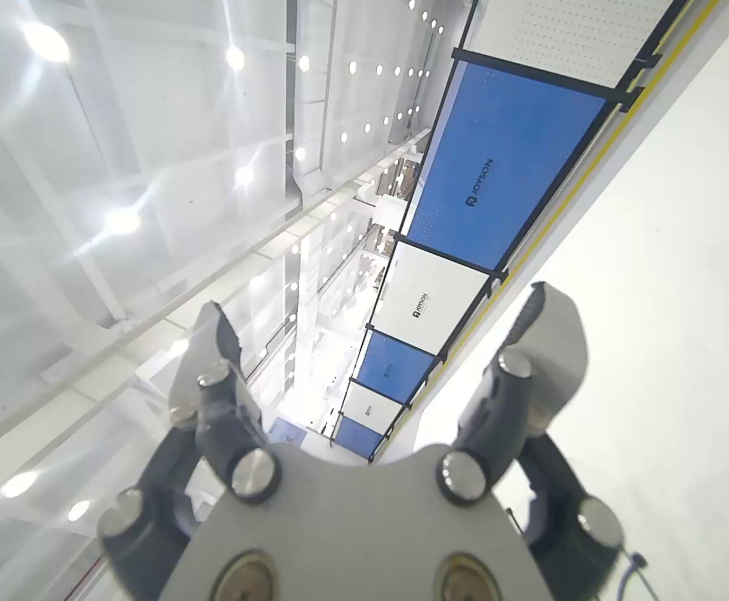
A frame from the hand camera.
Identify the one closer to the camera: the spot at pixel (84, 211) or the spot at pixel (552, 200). the spot at pixel (552, 200)
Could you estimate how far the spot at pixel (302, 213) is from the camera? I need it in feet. 15.7 ft
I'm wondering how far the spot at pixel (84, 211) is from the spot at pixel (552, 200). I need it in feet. 13.0 ft
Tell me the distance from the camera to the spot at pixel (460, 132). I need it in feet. 5.3 ft
